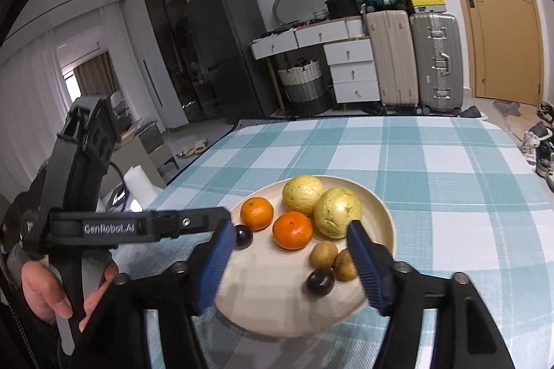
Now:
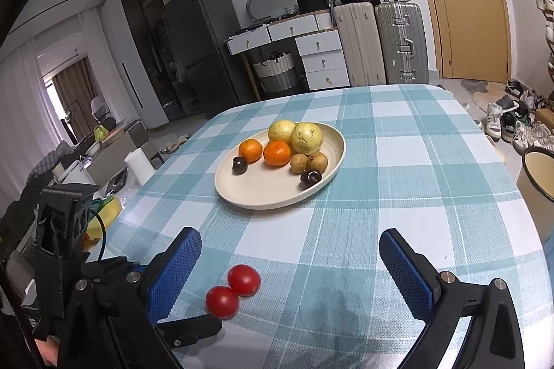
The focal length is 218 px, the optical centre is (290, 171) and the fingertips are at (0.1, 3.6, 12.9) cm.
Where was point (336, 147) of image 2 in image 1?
[381, 227]
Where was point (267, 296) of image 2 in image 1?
out of view
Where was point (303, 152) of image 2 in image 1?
[331, 236]
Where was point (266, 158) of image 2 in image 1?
[276, 239]
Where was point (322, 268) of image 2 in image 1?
out of view
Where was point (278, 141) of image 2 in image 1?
[295, 212]
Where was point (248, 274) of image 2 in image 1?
out of view
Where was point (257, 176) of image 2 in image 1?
[264, 261]
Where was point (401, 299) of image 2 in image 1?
out of view
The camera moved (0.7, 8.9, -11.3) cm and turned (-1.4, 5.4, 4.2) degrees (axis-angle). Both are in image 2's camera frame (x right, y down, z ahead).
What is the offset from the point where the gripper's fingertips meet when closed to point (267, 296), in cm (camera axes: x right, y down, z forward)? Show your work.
Match in image 1: out of view, so can't triangulate
Estimated depth ≈ 18.7 cm
Right of the camera ≈ -2.2 cm
Down from the camera ≈ 12.3 cm
Offset = (right, down, depth) − fingertips = (-2.2, 12.3, 18.7) − (0.1, 3.6, 12.9) = (-2.3, 8.7, 5.8) cm
Is that point where the fingertips would close? no
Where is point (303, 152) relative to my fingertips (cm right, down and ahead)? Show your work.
Match in image 1: (331, 236)
Lens distortion: small
Without the rotation = (331, 236) rotated by (1.4, -5.4, -4.2) degrees = (314, 227)
Shift in y = 227 − 152 = 75 px
Pixels from centre = 227 − 171 = 56 px
Depth = (focal length × move down − pixels from centre × move ahead) / shift = (218 × 8.9 − 56 × (-11.3)) / 75 = (1940.2 − (-632.8)) / 75 = 2573 / 75 = 34.3 cm
Right of the camera = (x − centre x) × depth / focal length = (303 − 290) × 34.3 / 218 = 2.0 cm
Down from the camera = (y − centre y) × depth / focal length = (152 − 171) × 34.3 / 218 = -3.0 cm
Offset = (right, down, depth) − fingertips = (2.0, -3.0, 34.3) − (0.1, 3.6, 12.9) = (1.9, -6.6, 21.4) cm
Is that point where the fingertips would close? no
